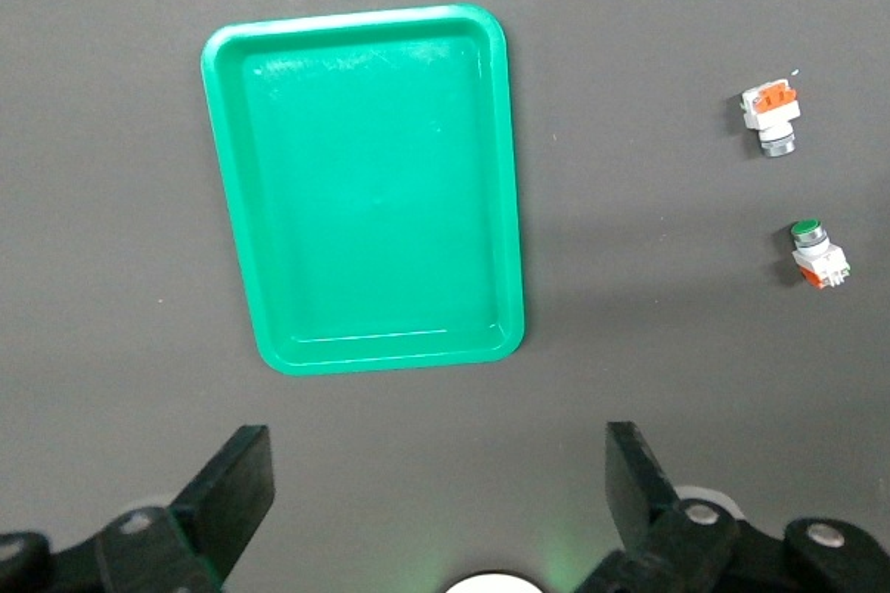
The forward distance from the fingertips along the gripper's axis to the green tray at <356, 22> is 0.345 metres.
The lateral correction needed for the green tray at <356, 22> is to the left.
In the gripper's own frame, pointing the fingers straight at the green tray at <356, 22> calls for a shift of 0.093 metres to the left and 0.224 metres up.
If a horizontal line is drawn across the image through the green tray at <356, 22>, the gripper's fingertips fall below it.
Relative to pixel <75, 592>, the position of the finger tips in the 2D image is higher.
